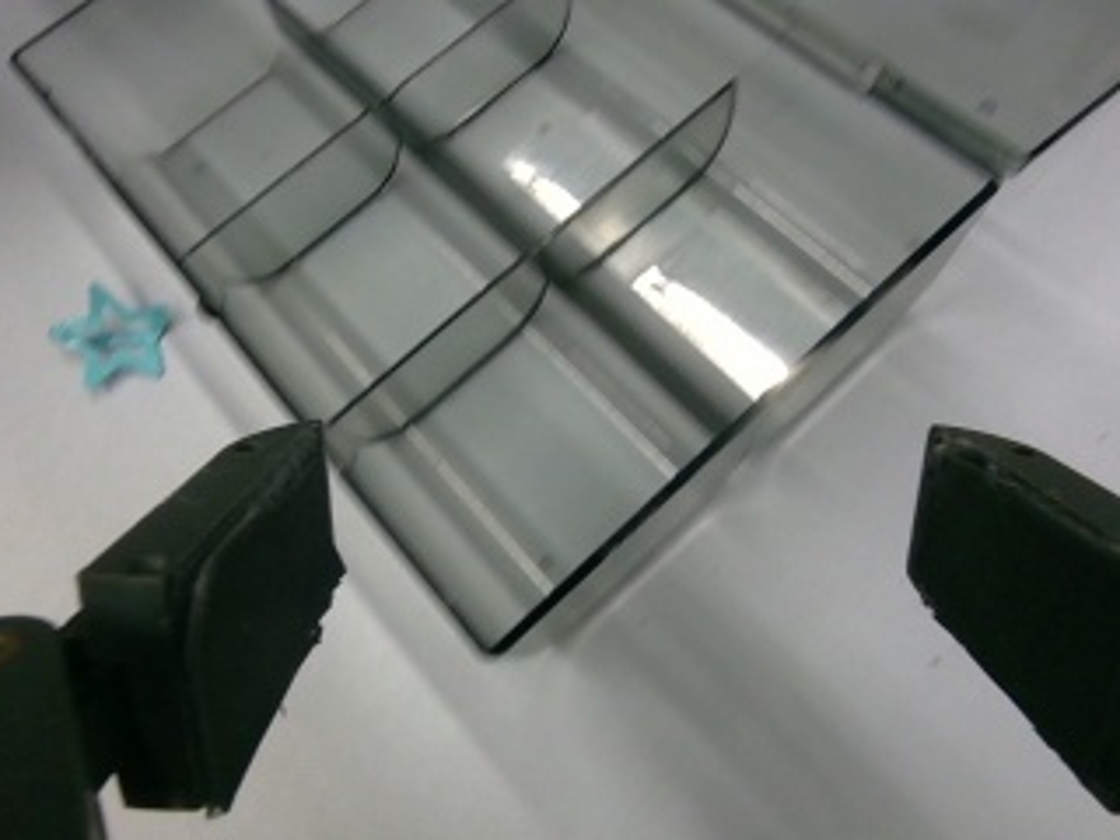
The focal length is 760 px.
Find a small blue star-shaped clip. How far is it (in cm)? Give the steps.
Position in the image: (113, 337)
Edge pixels: (87, 311), (159, 377)
Apparent span = √((159 - 87)² + (377 - 311)²) = 98 px
True span ≈ 2.5 cm
Distance = focal length · true span / apparent span = 760 · 2.5 / 98 = 19.4 cm
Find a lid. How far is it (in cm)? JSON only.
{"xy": [995, 68], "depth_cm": 19.3}
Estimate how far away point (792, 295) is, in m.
0.179
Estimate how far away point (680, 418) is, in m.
0.173
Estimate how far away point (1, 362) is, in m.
0.205
